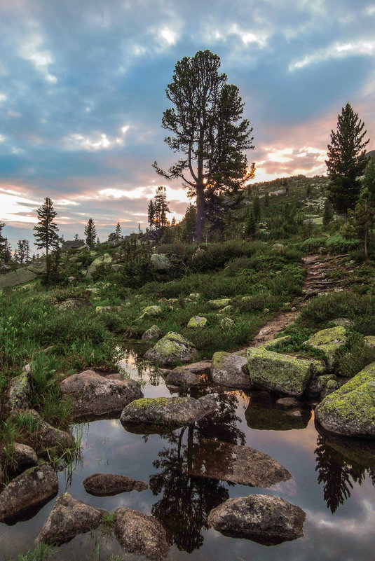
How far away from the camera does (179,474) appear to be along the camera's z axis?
3.64 m

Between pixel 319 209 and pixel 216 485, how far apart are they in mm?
53416

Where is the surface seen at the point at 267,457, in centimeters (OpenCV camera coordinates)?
(110, 243, 401)

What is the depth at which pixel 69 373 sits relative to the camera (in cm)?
626

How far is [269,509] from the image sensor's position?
116 inches

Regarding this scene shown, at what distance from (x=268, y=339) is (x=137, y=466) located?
6630 millimetres

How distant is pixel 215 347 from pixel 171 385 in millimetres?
2827

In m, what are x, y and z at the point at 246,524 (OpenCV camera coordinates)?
(0.58, 2.39, 2.86)

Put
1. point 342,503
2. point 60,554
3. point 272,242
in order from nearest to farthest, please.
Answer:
point 60,554 < point 342,503 < point 272,242

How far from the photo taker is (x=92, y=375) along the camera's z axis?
6.00m

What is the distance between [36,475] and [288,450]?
332cm

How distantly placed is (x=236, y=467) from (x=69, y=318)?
711 centimetres

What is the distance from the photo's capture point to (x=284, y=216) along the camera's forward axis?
124 ft

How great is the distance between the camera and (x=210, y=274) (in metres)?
19.1

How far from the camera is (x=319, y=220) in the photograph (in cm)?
4041

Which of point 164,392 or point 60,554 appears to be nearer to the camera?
point 60,554

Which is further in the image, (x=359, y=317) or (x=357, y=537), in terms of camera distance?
(x=359, y=317)

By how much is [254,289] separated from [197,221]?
46.9 ft

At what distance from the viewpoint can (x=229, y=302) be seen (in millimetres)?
13273

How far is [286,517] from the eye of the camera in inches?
115

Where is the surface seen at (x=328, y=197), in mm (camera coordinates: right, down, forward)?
(16585, -9737, 34406)

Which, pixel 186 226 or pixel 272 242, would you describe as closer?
pixel 272 242

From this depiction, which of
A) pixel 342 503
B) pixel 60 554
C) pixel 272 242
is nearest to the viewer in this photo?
pixel 60 554
